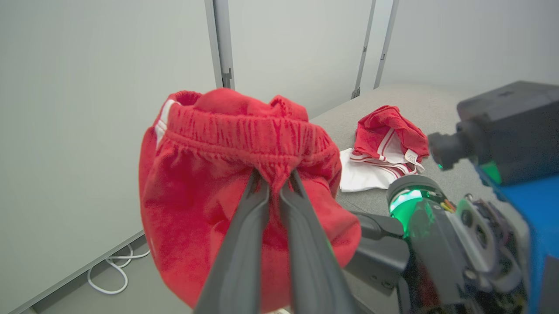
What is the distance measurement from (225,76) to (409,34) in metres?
1.100

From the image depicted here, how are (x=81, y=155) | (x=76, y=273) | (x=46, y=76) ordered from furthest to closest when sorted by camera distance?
(x=76, y=273), (x=81, y=155), (x=46, y=76)

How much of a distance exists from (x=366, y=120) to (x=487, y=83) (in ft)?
3.104

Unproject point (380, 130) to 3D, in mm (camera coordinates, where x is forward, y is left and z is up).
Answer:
(516, -245, 51)

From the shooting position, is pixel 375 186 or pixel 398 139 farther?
pixel 398 139

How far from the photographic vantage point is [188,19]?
0.554 meters

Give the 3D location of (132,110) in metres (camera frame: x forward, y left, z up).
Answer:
(0.529, 0.374, 0.103)

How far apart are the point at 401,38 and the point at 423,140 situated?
107.8cm

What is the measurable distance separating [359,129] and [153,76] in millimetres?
546

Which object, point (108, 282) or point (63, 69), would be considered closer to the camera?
point (63, 69)

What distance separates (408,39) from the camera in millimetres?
1182

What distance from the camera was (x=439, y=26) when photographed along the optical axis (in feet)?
3.425

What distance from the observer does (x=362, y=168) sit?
466 millimetres

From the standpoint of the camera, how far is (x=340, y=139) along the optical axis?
1.884 feet

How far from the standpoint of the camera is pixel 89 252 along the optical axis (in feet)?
1.828

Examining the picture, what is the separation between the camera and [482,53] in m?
0.962

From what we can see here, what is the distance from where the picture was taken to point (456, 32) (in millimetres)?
1003

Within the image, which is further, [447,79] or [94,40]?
[447,79]

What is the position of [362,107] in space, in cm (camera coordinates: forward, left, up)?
(77.3, -30.3, 16.0)

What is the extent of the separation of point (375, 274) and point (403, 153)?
42.5cm

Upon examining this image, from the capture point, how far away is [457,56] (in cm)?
104.0

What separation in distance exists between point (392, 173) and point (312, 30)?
78.4cm

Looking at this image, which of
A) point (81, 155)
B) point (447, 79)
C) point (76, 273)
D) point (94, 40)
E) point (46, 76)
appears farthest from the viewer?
point (447, 79)
